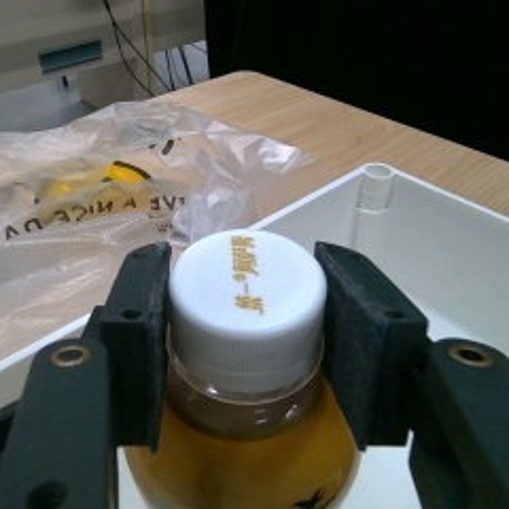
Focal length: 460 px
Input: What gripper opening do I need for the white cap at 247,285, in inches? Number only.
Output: 1.1
